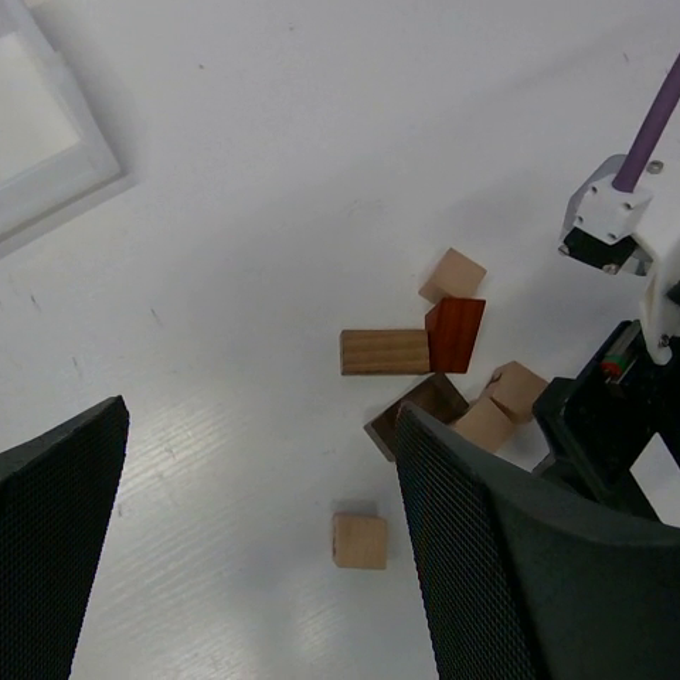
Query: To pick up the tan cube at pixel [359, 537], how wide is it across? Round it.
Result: 3 centimetres
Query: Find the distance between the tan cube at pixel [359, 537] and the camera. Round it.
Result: 34 centimetres
